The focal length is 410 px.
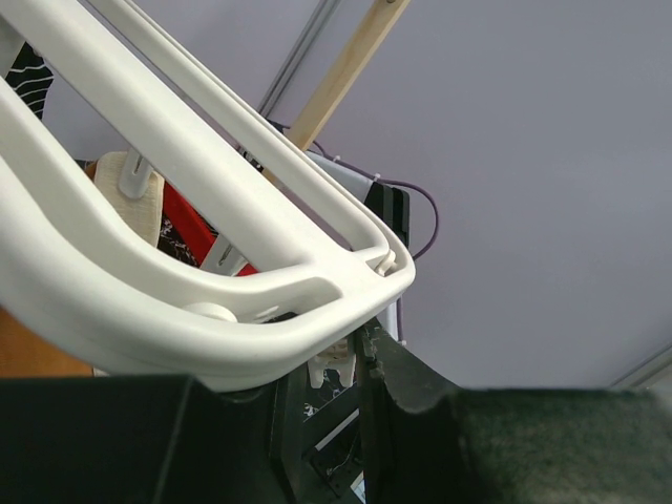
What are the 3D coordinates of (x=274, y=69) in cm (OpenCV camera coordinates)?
(-16.0, -47.2, 103.4)

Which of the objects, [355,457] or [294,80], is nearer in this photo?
[355,457]

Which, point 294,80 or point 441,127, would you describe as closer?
point 441,127

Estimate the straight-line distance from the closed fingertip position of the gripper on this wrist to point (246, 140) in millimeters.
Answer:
86

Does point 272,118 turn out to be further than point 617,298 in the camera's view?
Yes

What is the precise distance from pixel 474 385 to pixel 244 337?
92.4 centimetres

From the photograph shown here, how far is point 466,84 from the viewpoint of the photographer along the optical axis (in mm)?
838

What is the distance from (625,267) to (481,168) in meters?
0.321

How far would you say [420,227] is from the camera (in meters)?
0.912

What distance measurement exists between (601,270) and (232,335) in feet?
2.814

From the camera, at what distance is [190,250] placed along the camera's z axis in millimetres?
842

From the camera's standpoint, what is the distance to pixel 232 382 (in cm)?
7.1

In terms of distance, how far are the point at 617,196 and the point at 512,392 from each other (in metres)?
0.863

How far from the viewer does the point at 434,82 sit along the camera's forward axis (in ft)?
2.851

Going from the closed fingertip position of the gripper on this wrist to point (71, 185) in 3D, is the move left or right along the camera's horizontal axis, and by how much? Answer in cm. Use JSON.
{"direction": "left", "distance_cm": 4.3}

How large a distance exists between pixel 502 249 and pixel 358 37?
0.595 meters

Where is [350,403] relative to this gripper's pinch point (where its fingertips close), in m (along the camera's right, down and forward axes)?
(0.026, 0.268, 0.645)

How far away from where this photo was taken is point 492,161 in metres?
0.827

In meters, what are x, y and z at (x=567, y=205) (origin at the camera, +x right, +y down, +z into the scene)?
(0.437, -0.096, 0.771)

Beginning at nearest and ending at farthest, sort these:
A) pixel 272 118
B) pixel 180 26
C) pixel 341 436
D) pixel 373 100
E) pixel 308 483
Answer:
pixel 308 483
pixel 341 436
pixel 180 26
pixel 373 100
pixel 272 118

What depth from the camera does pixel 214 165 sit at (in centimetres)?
10.9

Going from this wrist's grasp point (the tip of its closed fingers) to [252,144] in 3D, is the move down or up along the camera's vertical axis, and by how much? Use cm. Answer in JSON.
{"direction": "up", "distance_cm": 6.8}

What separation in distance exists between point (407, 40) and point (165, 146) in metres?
0.914

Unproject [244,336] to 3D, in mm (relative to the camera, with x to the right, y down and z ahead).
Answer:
(-16, 13, 68)

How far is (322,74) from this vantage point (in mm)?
1020

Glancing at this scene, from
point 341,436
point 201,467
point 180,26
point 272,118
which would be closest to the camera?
point 201,467

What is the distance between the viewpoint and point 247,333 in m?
0.069
